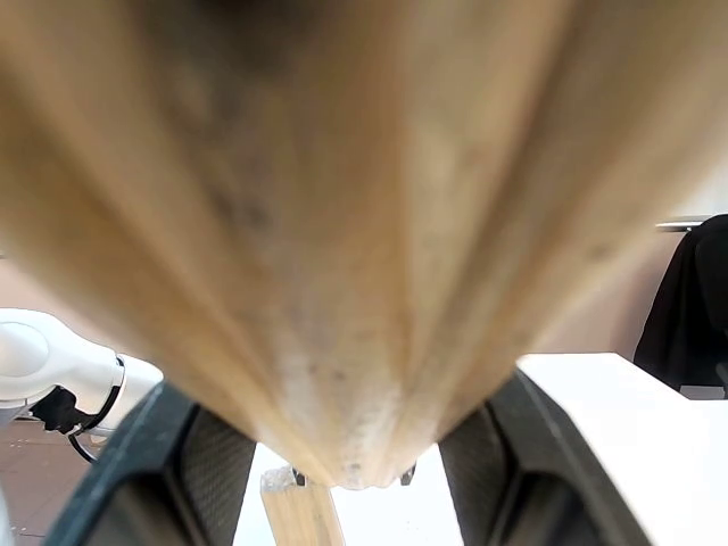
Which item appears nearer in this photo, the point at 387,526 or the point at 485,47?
the point at 485,47

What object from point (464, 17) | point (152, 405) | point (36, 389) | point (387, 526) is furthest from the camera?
point (387, 526)

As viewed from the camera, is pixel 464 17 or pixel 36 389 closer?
pixel 464 17

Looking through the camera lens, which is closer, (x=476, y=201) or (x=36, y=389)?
(x=476, y=201)

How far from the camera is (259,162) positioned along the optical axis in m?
0.045

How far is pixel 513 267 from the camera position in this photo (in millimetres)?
53

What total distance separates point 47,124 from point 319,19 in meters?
0.040

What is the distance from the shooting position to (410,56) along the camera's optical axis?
0.134 feet

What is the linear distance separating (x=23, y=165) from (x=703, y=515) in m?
0.638

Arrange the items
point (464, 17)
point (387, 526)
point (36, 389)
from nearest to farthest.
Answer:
point (464, 17) < point (36, 389) < point (387, 526)

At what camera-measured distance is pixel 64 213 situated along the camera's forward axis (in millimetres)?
50

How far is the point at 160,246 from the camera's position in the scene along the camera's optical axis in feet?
0.162

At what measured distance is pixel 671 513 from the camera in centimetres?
40.3

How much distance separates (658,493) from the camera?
0.433 meters

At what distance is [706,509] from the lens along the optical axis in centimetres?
40.3

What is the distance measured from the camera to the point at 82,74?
0.044 m

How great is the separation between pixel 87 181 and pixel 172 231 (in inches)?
0.55

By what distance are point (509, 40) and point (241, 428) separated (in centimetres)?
7.6

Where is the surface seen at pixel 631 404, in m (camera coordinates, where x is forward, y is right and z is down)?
(0.612, 0.487, 0.198)

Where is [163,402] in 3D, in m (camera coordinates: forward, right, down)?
(0.060, -0.034, 0.019)

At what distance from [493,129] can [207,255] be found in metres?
0.042

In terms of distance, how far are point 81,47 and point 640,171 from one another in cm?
8.3

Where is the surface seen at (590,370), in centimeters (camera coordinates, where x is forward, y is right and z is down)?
(73.1, 49.4, 16.4)
